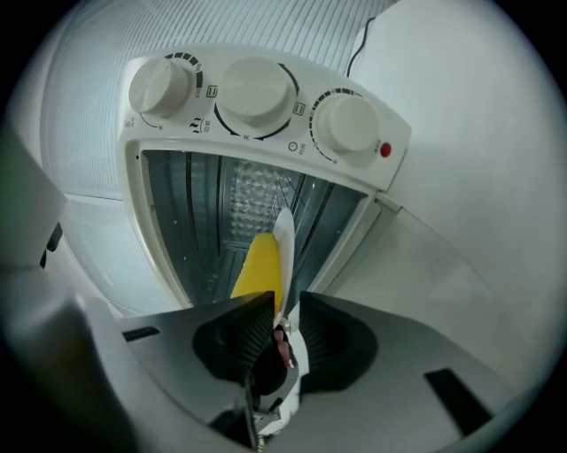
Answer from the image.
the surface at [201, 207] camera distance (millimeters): 274
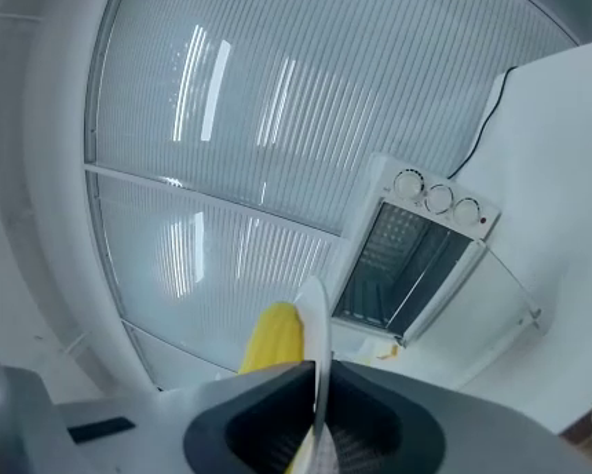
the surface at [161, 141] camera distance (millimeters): 715
